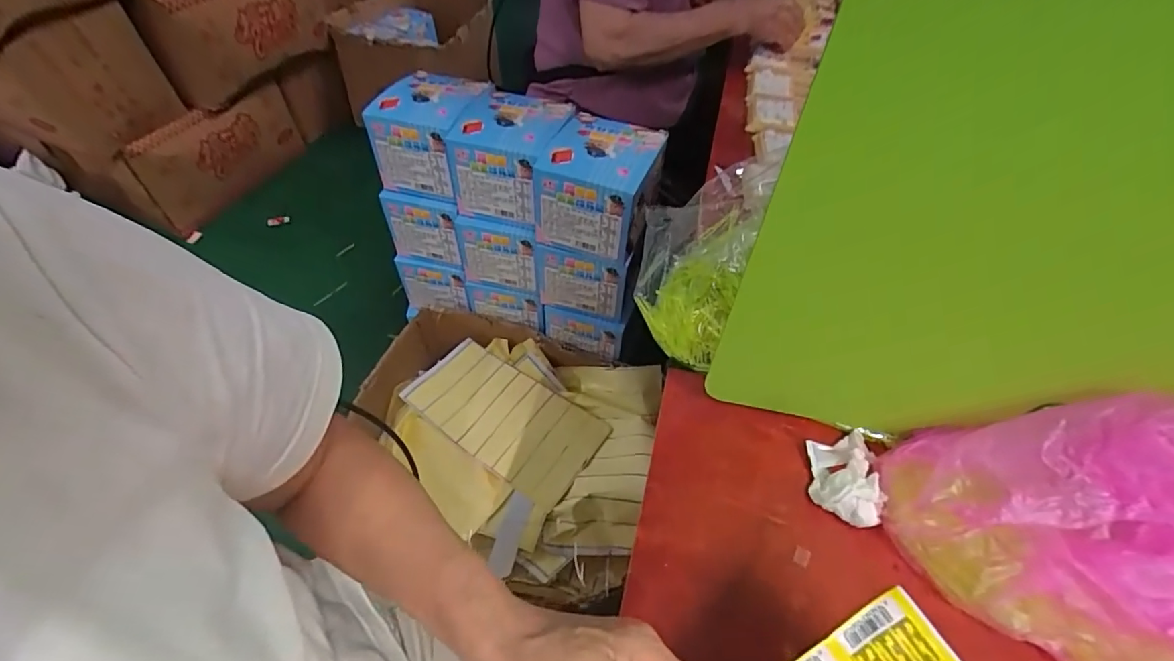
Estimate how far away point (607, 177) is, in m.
0.719
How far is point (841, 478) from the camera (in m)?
0.382
